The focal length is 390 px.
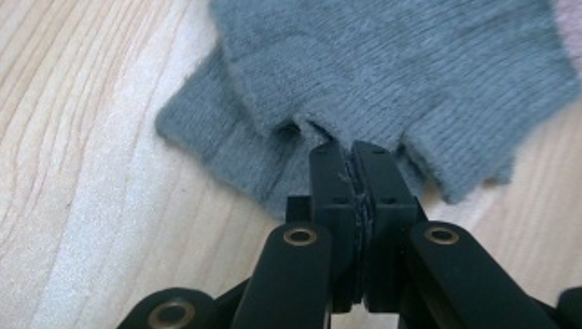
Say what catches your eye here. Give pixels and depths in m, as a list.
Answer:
- grey fabric (389, 55): 0.138 m

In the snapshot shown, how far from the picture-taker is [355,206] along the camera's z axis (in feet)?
0.272

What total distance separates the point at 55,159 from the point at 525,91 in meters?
0.156

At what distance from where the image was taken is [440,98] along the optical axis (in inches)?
4.86

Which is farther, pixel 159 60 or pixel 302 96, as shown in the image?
pixel 159 60

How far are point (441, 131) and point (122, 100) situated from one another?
0.106 m

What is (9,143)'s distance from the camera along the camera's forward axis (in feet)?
0.445

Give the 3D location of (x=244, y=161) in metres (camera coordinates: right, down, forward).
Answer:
(-0.014, -0.001, 0.119)

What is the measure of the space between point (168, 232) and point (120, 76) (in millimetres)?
57

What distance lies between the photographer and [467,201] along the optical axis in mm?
132

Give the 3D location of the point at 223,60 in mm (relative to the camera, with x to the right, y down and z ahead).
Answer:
(-22, -35, 135)

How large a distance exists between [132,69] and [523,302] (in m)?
0.135

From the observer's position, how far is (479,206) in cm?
13.2

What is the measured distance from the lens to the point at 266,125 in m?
0.113

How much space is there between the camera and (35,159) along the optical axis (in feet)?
0.441

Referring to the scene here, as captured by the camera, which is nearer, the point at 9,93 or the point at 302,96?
the point at 302,96

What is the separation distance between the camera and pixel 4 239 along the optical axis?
12.9 centimetres
